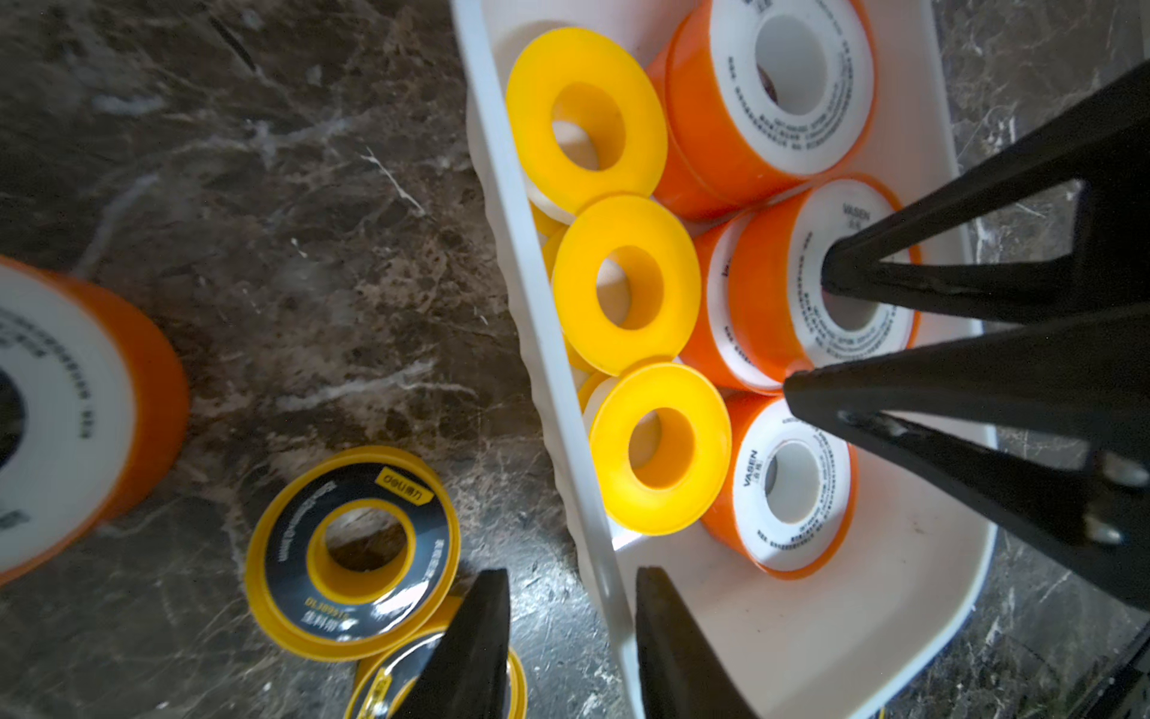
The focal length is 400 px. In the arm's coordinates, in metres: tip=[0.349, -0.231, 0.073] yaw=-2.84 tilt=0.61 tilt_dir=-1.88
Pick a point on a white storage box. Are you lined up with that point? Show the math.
White storage box: at (820, 642)
Going straight down, the gripper lands at: (511, 505)
Offset right in the image: about 0.102 m
Offset up in the image: about -0.045 m
Image right, in the arm's axes = (cos(yaw), sin(yaw)) = (cos(-2.84), sin(-2.84)) = (-0.955, -0.297)
Image up, in the arm's axes = (-sin(yaw), cos(yaw)) = (0.297, -0.955)
Move = offset right * image right + offset up * image up = 0.102 * (-0.955, -0.297) + (-0.045) * (0.297, -0.955) = (-0.111, 0.013) m
Target = tip + move = (0.349, -0.231) + (-0.111, 0.013) = (0.238, -0.218) m
Length of the move = sqrt((-0.111)^2 + 0.013^2) = 0.112 m
Lined up (within 0.02 m)? 0.112 >= 0.02, so no
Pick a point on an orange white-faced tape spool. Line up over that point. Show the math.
Orange white-faced tape spool: at (780, 515)
Going straight down, the gripper lands at: (511, 505)
Offset right in the image: about 0.110 m
Offset up in the image: about -0.011 m
Image right, in the arm's axes = (cos(yaw), sin(yaw)) = (cos(-2.84), sin(-2.84)) = (-0.955, -0.297)
Image up, in the arm's axes = (-sin(yaw), cos(yaw)) = (0.297, -0.955)
Move = offset right * image right + offset up * image up = 0.110 * (-0.955, -0.297) + (-0.011) * (0.297, -0.955) = (-0.108, -0.022) m
Target = tip + move = (0.349, -0.231) + (-0.108, -0.022) = (0.241, -0.253) m
Length of the move = sqrt((-0.108)^2 + (-0.022)^2) = 0.110 m
Lined up before moving (within 0.02 m)? 0.110 >= 0.02, so no
